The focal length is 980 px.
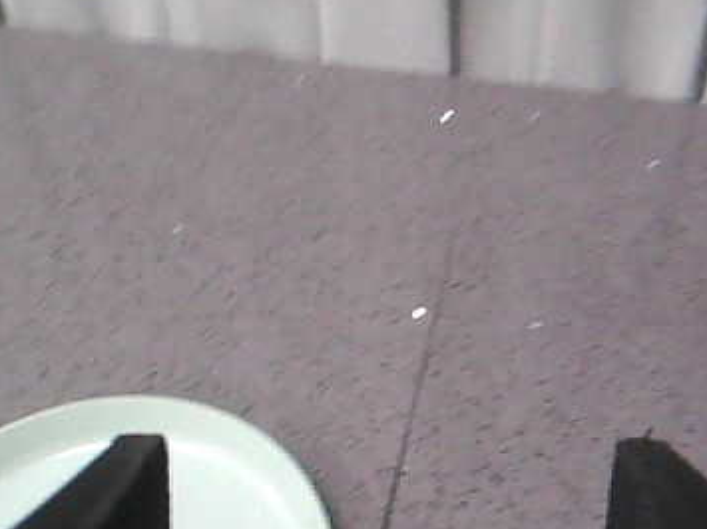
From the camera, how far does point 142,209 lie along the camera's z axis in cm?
61.5

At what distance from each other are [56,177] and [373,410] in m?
0.291

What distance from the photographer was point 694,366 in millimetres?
490

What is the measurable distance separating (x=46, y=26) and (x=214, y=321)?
1.087 ft

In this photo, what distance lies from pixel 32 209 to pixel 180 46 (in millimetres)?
210

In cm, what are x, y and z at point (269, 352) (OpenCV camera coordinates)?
(-4.4, 4.6, 51.7)

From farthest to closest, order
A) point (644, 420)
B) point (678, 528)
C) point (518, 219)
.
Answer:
point (518, 219)
point (644, 420)
point (678, 528)

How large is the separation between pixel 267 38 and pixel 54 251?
250mm

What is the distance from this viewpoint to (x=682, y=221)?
1.882ft

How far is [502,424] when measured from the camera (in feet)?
1.544

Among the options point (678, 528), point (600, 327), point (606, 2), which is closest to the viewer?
point (678, 528)

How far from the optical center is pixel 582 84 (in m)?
0.689

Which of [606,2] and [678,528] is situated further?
[606,2]

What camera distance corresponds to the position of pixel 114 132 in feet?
2.249

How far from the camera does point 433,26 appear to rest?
685 millimetres

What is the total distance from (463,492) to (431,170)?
0.808ft

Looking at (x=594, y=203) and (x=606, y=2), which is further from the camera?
(x=606, y=2)

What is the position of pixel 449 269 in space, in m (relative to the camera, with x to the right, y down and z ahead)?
(0.054, 0.003, 0.557)

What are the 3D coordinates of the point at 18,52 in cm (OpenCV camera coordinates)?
(-24.0, -15.3, 72.2)

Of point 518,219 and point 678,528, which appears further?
point 518,219

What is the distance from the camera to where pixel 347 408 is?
0.485m

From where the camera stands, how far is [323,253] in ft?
1.882
